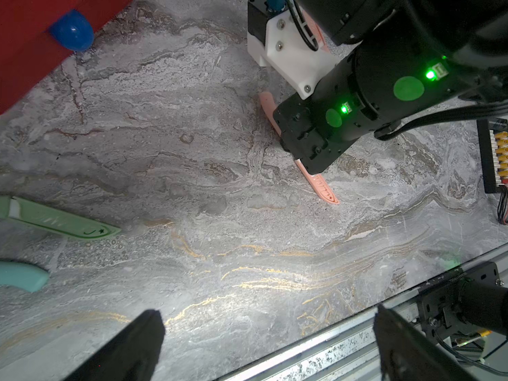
What's the distance from my viewpoint to the green knife at 37,215?
8.0 inches

quick check: the green knife at 37,215 left or right of the tool tip
left

